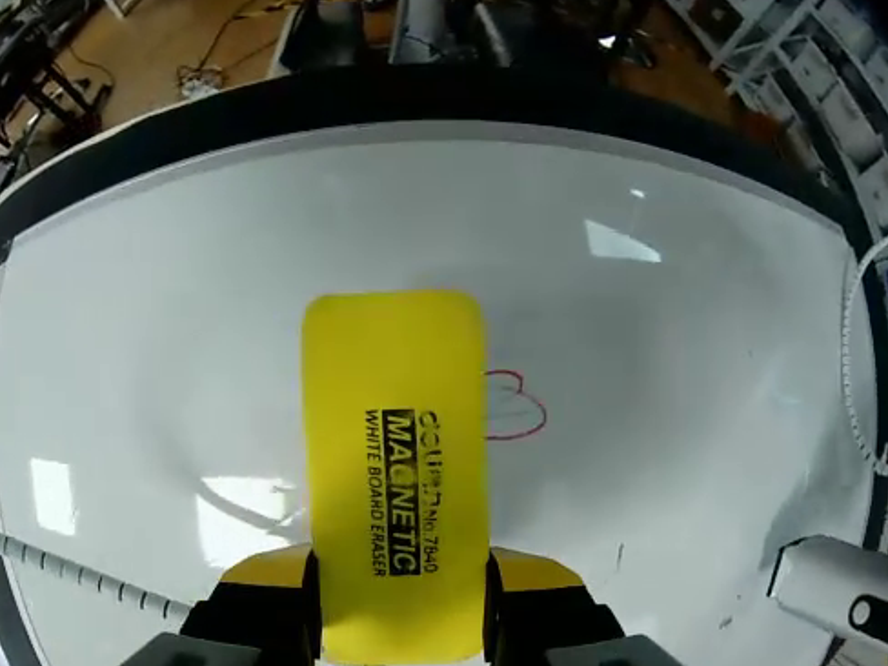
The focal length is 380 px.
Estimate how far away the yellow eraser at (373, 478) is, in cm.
9.4
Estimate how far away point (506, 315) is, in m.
0.171
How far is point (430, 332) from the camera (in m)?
0.095
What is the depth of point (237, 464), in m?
0.168
